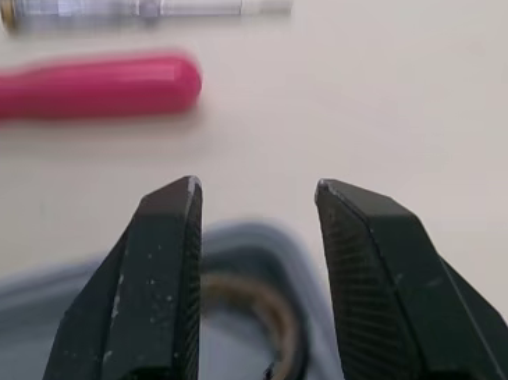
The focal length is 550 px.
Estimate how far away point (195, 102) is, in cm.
20.5
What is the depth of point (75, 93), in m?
0.197
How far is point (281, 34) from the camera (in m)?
0.254
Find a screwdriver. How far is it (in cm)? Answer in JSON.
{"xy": [25, 11], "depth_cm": 25.4}
